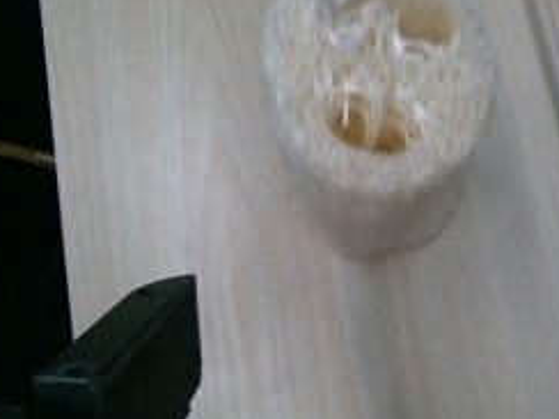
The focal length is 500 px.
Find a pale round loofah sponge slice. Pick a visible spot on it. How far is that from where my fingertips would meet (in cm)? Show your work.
Where the fingertips would meet: at (379, 303), depth: about 11.2 cm
Pale round loofah sponge slice: at (379, 69), depth: about 12.0 cm
Ahead = object depth - fingertip depth = 12.0 - 11.2 = 0.8 cm
Right of the fingertips: about 0.1 cm
Down from the fingertips: about -5.6 cm
Straight-line distance = sqrt(ahead^2 + right^2 + down^2) = sqrt(0.8^2 + 0.1^2 + (-5.6)^2) = 5.7 cm
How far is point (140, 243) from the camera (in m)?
0.20
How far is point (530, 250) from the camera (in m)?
0.19
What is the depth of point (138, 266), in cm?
19.9
